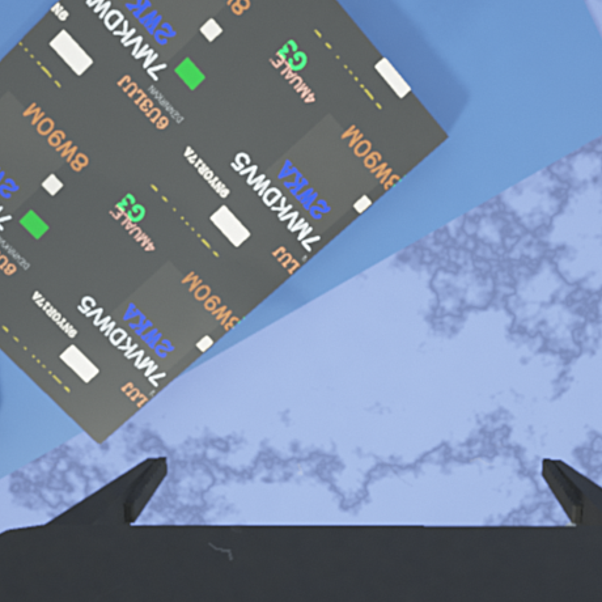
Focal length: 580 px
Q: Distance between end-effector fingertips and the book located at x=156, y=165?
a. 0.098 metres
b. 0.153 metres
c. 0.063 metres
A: b
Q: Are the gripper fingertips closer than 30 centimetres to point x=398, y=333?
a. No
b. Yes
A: b
